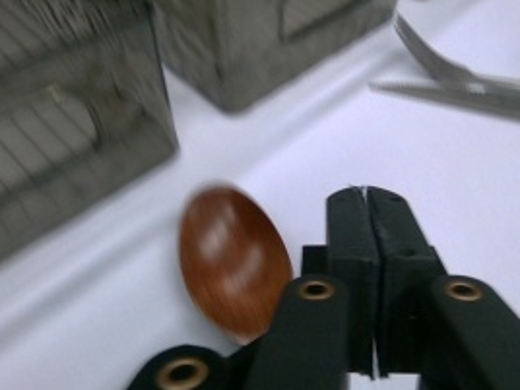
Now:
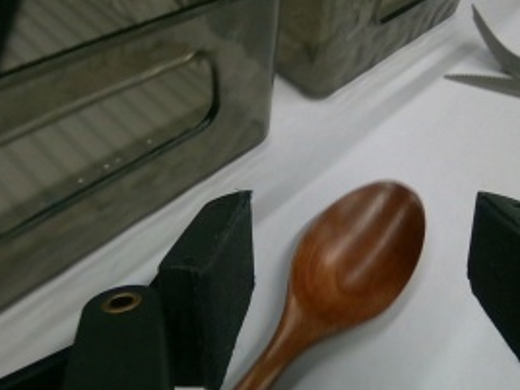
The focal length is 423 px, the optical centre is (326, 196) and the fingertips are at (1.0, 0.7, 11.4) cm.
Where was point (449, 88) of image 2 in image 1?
[372, 99]
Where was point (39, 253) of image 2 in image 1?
out of view
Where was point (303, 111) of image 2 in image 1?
[218, 127]
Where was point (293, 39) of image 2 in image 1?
[202, 59]
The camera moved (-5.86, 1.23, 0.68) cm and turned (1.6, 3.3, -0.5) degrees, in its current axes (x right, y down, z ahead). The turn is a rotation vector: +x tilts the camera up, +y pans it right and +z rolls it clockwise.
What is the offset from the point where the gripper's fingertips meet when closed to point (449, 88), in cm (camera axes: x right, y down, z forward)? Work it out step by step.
Same point in image 1: (372, 99)
Lens distortion: small
With the camera's turn undone = (372, 99) rotated by (-1.6, -3.3, 0.5) degrees = (348, 112)
Disparity in x = 348 − 449 = -101 px
Pixels from centre = 348 − 326 = 22 px
Depth = (focal length × move right − pixels from centre × move ahead) / disparity = (423 × (-5.86) − 22 × 0.68) / (-101) = (-2478.78 − 14.96) / (-101) = -2493.74 / (-101) = 24.7 cm
Right of the camera = (x − centre x) × depth / focal length = (449 − 326) × 24.7 / 423 = 7.2 cm
Down from the camera = (y − centre y) × depth / focal length = (88 − 196) × 24.7 / 423 = -6.3 cm
Offset = (right, down, depth) − fingertips = (7.2, -6.3, 24.7) − (1.0, 0.7, 11.4) = (6.2, -7.0, 13.3) cm
Is that point where the fingertips would close? no
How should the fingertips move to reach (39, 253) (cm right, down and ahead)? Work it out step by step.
Same point in image 1: out of view, so can't triangulate
Depth ≈ 13.3 cm
Right of the camera = (x − centre x) × depth / focal length = (39 − 326) × 13.3 / 423 = -9.0 cm
Down from the camera = (y − centre y) × depth / focal length = (253 − 196) × 13.3 / 423 = 1.8 cm
Offset = (right, down, depth) − fingertips = (-9.0, 1.8, 13.3) − (1.0, 0.7, 11.4) = (-10.0, 1.1, 1.9) cm
Is that point where the fingertips would close? no
